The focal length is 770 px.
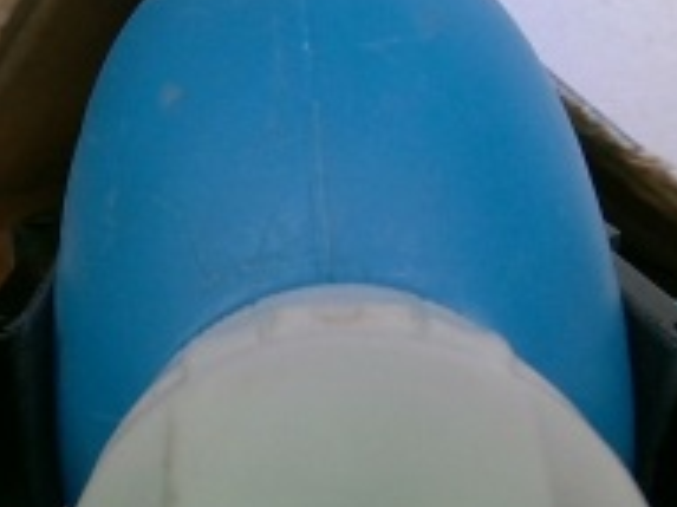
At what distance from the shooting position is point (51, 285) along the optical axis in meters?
0.088

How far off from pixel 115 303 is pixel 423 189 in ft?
0.112

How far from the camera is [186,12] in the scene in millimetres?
90

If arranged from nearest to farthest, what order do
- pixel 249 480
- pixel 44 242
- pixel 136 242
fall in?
pixel 249 480 → pixel 136 242 → pixel 44 242

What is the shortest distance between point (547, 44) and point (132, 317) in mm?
243

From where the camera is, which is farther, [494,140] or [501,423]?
[494,140]

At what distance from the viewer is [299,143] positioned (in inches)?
3.17

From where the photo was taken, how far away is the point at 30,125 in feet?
0.545

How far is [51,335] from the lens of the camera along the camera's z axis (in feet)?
0.281

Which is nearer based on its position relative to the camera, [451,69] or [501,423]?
[501,423]

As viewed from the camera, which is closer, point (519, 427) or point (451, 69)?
point (519, 427)

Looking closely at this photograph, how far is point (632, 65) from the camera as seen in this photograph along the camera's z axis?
0.286m

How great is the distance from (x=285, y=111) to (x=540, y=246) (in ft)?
0.100

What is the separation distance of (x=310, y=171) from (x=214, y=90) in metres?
0.015

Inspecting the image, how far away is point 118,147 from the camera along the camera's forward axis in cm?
8.5

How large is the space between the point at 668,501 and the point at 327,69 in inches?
2.37

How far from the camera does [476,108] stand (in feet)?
0.286

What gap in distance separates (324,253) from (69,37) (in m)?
0.110

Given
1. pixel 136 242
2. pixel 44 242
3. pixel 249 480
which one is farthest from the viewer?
pixel 44 242

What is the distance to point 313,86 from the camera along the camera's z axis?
0.084 meters

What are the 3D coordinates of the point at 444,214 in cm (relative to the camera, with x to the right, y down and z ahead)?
(1.0, -0.4, 8.0)

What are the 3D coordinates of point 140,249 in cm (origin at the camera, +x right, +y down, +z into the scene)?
(-2.1, 0.0, 7.9)

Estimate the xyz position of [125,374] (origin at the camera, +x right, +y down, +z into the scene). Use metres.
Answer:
(-0.022, 0.012, 0.077)
